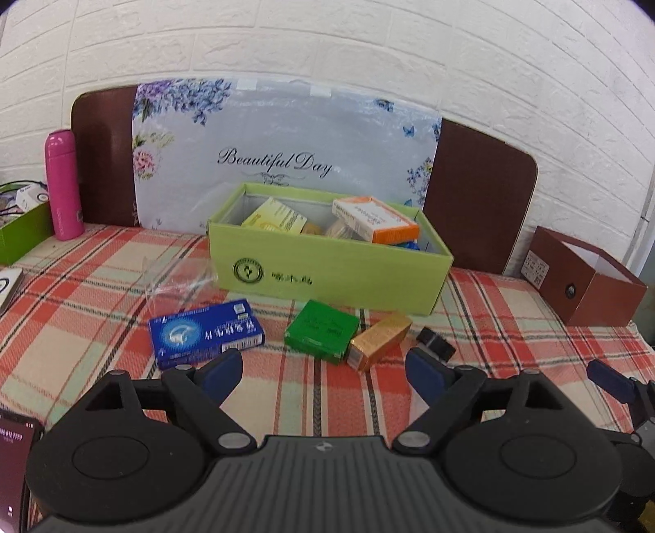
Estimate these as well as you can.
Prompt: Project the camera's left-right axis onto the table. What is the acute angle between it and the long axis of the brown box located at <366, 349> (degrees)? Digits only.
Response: 44

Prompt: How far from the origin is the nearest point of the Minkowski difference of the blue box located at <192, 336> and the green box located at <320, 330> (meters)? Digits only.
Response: 0.02

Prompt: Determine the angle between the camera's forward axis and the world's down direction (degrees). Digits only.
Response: 59

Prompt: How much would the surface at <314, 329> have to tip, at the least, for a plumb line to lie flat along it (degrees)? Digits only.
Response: 89

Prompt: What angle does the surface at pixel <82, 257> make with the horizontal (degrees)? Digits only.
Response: 0

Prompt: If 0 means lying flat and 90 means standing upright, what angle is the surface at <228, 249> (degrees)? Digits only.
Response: 90

